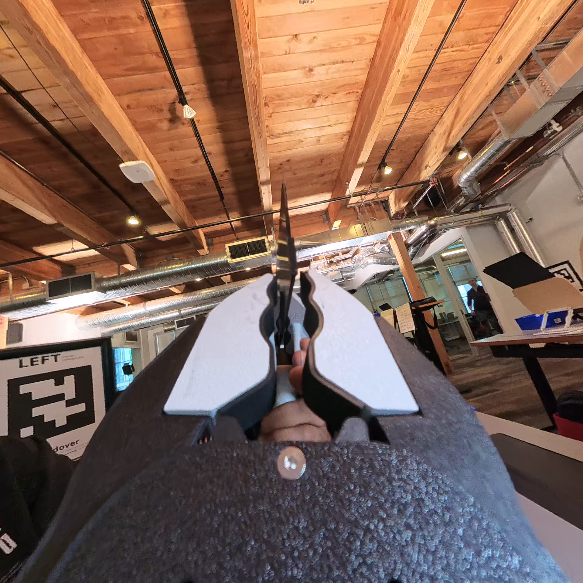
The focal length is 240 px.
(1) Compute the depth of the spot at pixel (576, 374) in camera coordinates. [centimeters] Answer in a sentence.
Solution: In camera coordinates, the spot at pixel (576, 374) has a depth of 276.1 centimeters.
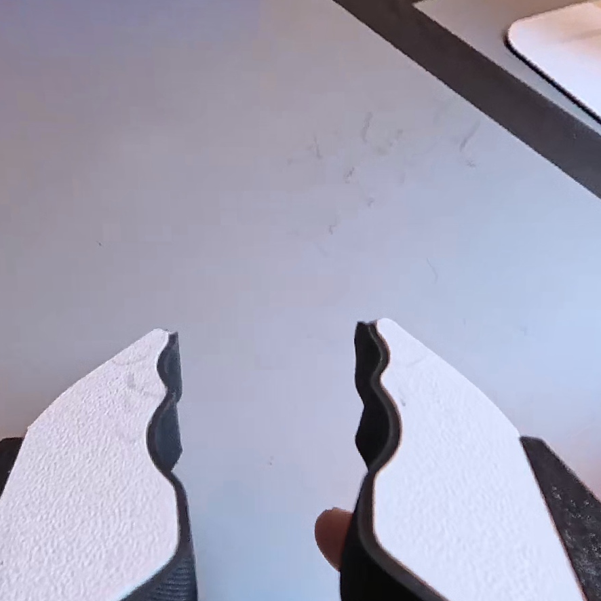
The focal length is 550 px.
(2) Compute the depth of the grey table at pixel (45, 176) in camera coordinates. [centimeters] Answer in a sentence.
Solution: In camera coordinates, the grey table at pixel (45, 176) has a depth of 28.5 centimeters.
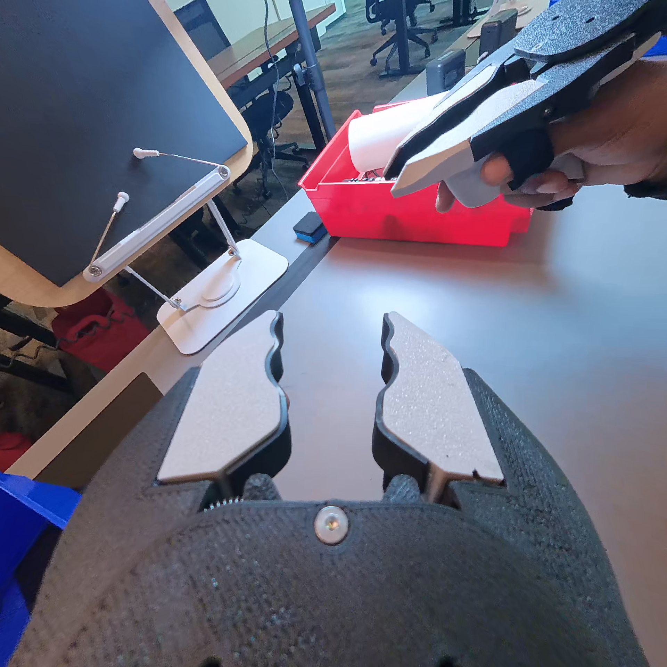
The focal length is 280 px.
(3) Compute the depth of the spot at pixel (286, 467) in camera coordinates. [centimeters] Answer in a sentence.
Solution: In camera coordinates, the spot at pixel (286, 467) has a depth of 29.2 centimeters.
